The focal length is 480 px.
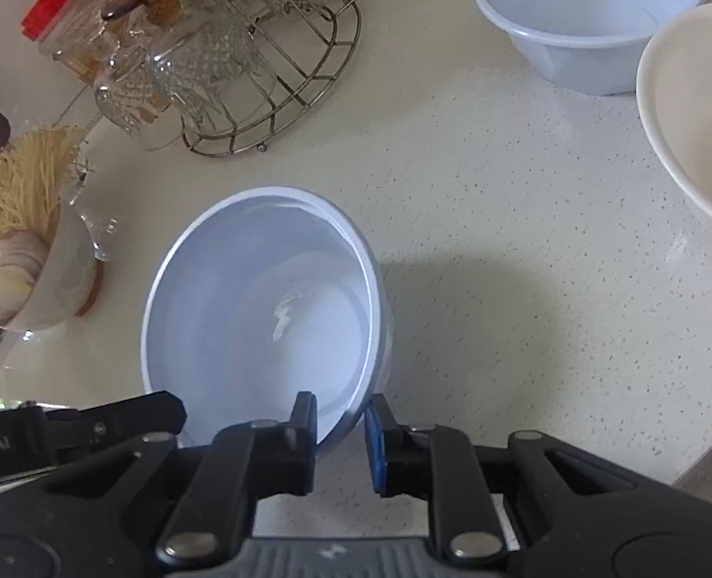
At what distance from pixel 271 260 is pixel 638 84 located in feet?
0.519

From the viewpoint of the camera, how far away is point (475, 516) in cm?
6.3

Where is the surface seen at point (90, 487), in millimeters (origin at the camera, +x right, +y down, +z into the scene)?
(-45, 34, 69)

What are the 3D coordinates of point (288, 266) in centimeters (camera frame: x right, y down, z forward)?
(-2.7, -0.9, 19.5)

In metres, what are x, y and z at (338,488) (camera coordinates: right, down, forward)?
(-0.007, 0.087, 0.197)

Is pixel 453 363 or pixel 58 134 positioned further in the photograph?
pixel 58 134

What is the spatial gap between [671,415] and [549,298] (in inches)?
2.70

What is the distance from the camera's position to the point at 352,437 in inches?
8.00

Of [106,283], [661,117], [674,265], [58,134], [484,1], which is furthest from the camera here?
[106,283]

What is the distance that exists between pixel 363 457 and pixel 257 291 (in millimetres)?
84

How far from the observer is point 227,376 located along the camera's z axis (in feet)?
0.642

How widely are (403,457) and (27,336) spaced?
18.25 inches

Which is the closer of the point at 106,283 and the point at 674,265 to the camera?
the point at 674,265

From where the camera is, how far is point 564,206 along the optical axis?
0.193m

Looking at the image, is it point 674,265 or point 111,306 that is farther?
point 111,306

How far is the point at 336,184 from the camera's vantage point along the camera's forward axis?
264 mm

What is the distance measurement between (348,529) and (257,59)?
0.860 feet

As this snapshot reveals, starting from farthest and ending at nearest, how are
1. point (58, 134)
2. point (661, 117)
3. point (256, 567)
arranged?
point (58, 134) > point (661, 117) > point (256, 567)

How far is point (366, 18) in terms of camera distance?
1.021ft

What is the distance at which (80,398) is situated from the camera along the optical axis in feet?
1.047

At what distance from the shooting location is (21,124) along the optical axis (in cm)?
43.9

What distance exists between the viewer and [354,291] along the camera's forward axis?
18.6cm

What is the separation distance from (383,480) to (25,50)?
0.568 metres
